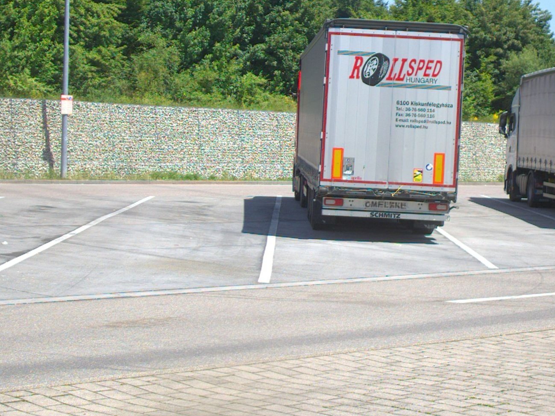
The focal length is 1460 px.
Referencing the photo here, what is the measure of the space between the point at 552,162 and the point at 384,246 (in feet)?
54.6

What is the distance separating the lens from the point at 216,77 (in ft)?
184

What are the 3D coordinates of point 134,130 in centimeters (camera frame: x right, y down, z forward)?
(-496, -265, 5067)

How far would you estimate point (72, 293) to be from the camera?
17.1m

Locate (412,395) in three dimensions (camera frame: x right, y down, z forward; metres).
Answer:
(0.83, 1.14, 8.98)

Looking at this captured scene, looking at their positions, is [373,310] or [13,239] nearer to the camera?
[373,310]

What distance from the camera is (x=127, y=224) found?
92.2 ft

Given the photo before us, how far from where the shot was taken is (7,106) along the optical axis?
47.3 meters

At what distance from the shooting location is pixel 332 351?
11.7 metres

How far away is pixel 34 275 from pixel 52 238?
5715 mm

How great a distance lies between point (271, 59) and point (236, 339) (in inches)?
1907

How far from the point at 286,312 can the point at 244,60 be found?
143ft

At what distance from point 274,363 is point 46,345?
2326 millimetres

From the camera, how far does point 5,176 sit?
45.7m

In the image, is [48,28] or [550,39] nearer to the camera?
[48,28]

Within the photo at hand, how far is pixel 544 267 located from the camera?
23.2m

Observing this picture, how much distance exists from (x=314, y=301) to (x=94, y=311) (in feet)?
8.97

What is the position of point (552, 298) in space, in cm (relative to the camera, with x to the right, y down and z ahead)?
(325, 106, 1727)

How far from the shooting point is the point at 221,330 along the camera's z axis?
13322mm

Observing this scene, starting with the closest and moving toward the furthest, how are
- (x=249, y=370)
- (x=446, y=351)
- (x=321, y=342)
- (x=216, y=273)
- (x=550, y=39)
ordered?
(x=249, y=370), (x=446, y=351), (x=321, y=342), (x=216, y=273), (x=550, y=39)

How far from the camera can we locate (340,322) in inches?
556

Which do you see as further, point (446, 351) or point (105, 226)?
point (105, 226)

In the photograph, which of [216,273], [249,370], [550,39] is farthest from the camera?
[550,39]
